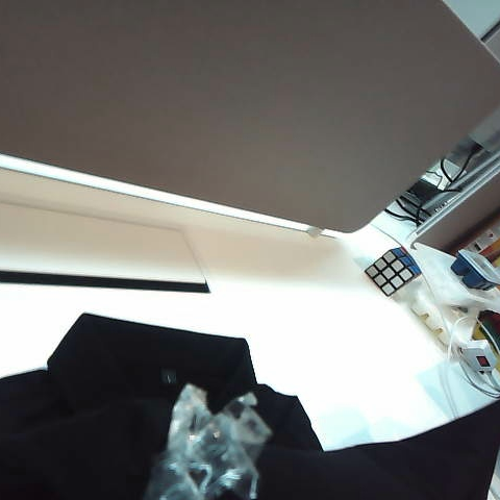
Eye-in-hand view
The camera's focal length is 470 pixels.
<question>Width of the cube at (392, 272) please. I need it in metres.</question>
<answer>0.074 metres</answer>
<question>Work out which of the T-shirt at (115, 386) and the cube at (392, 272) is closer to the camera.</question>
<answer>The T-shirt</answer>
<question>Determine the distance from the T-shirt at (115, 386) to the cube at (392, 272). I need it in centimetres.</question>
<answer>61.3 centimetres</answer>
